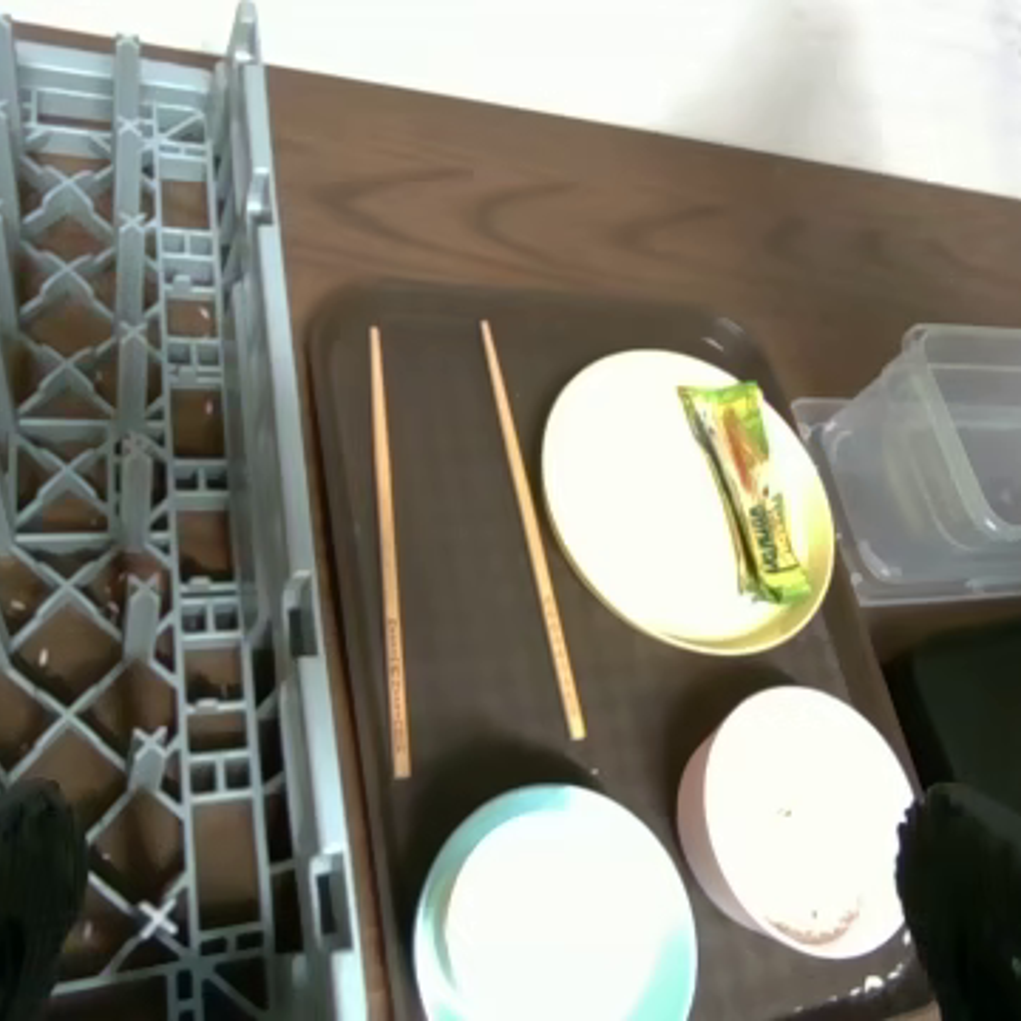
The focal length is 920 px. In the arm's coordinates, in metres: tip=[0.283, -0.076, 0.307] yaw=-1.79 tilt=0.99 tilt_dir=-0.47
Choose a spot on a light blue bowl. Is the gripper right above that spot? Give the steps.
Light blue bowl: at (432, 965)
Going straight down, the gripper lands at: (189, 948)
Gap right in the picture ≈ 0.095 m
Gap up in the picture ≈ -0.003 m
Picture right, in the arm's axes = (cos(yaw), sin(yaw)) = (cos(-1.79), sin(-1.79)) = (-0.217, -0.976)
Picture up, in the arm's axes = (-sin(yaw), cos(yaw)) = (0.976, -0.217)
Move = gap right × picture right + gap up × picture up = 0.095 × (-0.217, -0.976) + (-0.003) × (0.976, -0.217) = (-0.024, -0.092) m
Goal = tip + move = (0.283, -0.076) + (-0.024, -0.092) = (0.259, -0.168) m
Distance to move = √((-0.024)² + (-0.092)²) = 0.095 m
Lined up (within 0.02 m)? 0.095 ≥ 0.02, so no
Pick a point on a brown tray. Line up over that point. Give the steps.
Brown tray: at (659, 693)
Going straight down, the gripper lands at: (189, 948)
Gap right in the picture ≈ 0.217 m
Gap up in the picture ≈ 0.125 m
Picture right, in the arm's axes = (cos(yaw), sin(yaw)) = (cos(-1.79), sin(-1.79)) = (-0.217, -0.976)
Picture up, in the arm's axes = (-sin(yaw), cos(yaw)) = (0.976, -0.217)
Move = gap right × picture right + gap up × picture up = 0.217 × (-0.217, -0.976) + 0.125 × (0.976, -0.217) = (0.075, -0.239) m
Goal = tip + move = (0.283, -0.076) + (0.075, -0.239) = (0.358, -0.315) m
Distance to move = √(0.075² + (-0.239)²) = 0.250 m
Lined up to begin with (within 0.02 m)? 0.250 ≥ 0.02, so no
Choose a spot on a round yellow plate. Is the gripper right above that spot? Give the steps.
Round yellow plate: at (628, 480)
Going straight down, the gripper lands at: (189, 948)
Gap right in the picture ≈ 0.205 m
Gap up in the picture ≈ 0.245 m
Picture right, in the arm's axes = (cos(yaw), sin(yaw)) = (cos(-1.79), sin(-1.79)) = (-0.217, -0.976)
Picture up, in the arm's axes = (-sin(yaw), cos(yaw)) = (0.976, -0.217)
Move = gap right × picture right + gap up × picture up = 0.205 × (-0.217, -0.976) + 0.245 × (0.976, -0.217) = (0.195, -0.253) m
Goal = tip + move = (0.283, -0.076) + (0.195, -0.253) = (0.478, -0.329) m
Distance to move = √(0.195² + (-0.253)²) = 0.319 m
Lined up (within 0.02 m)? 0.319 ≥ 0.02, so no
